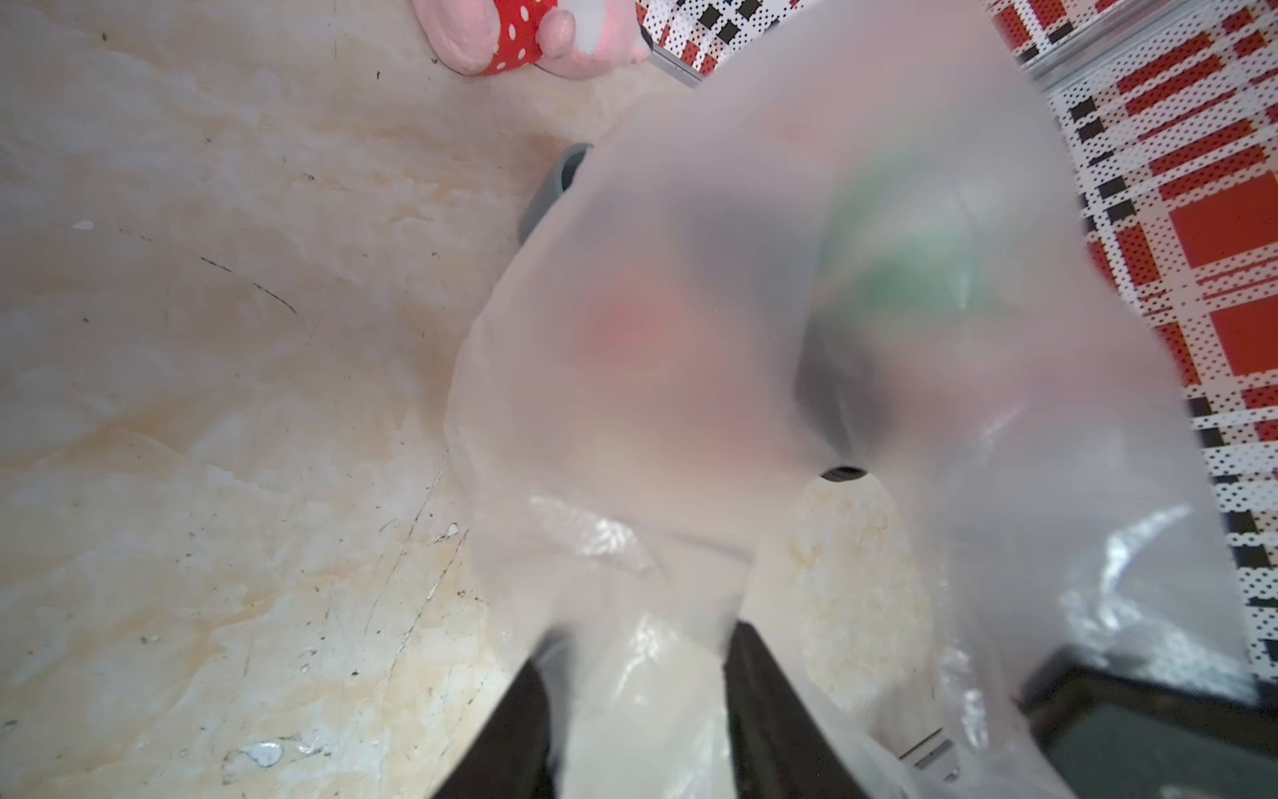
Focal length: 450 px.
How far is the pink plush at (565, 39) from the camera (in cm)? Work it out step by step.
True size ~ 18.6 cm
Endpoints: (428, 39), (649, 39)
Size in the image = 649 - 428 = 221 px
Depth = focal length * true size / size in the image = 450 * 18.6 / 221 = 37.9 cm
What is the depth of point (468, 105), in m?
0.347
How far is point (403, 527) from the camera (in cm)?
25.9
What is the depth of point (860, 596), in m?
0.491
